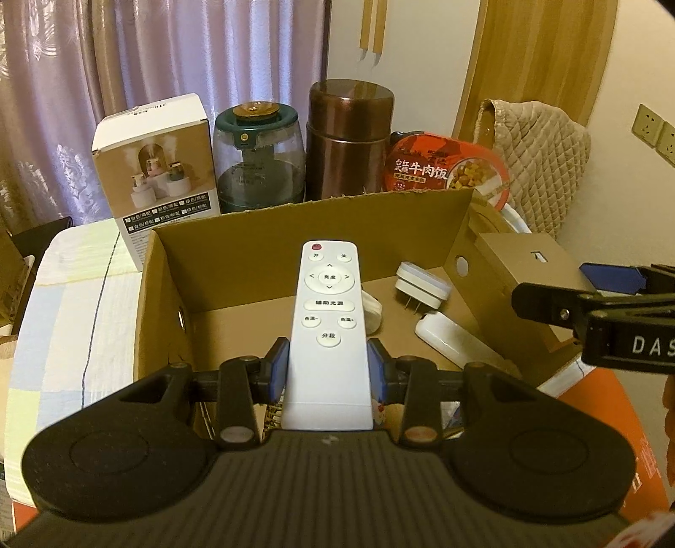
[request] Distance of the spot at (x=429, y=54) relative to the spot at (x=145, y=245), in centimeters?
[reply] 61.5 centimeters
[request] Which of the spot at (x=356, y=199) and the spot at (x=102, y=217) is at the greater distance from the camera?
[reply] the spot at (x=102, y=217)
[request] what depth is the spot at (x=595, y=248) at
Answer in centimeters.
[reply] 65.2 centimeters
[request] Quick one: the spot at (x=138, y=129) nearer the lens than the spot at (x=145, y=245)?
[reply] yes
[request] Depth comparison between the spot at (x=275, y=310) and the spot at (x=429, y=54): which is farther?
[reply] the spot at (x=429, y=54)
